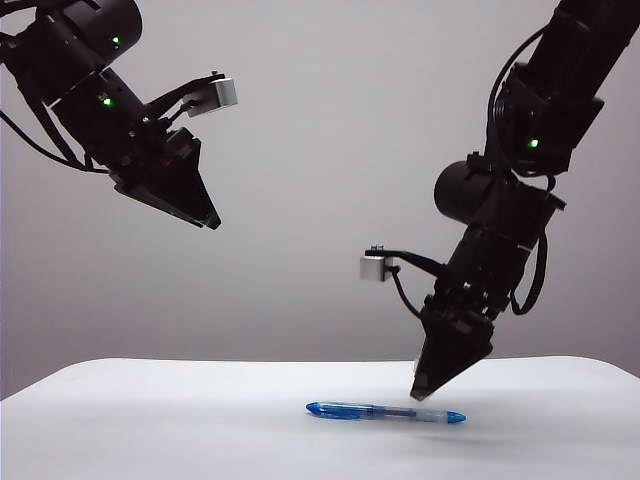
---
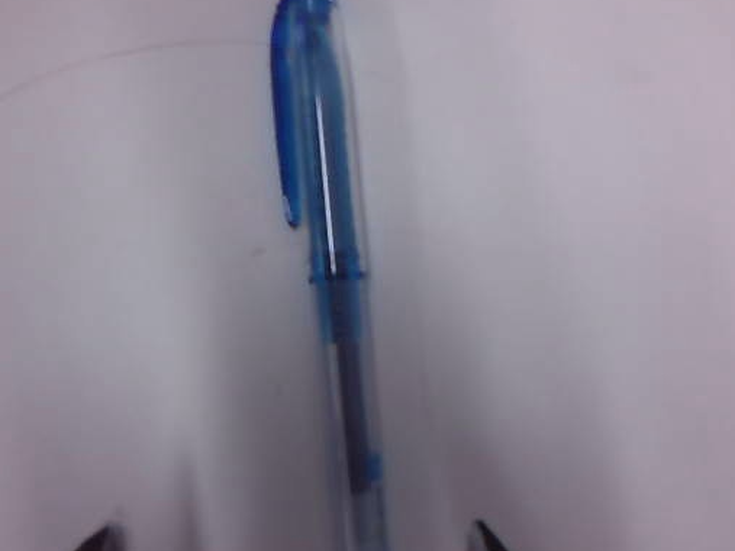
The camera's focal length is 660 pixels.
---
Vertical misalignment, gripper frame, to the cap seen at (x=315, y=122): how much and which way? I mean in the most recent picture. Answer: up: 3.7 centimeters
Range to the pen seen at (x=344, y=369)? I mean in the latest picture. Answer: 14.3 centimeters
